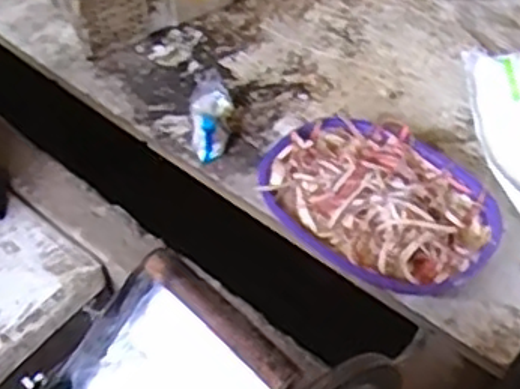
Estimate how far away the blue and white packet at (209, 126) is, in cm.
127.1
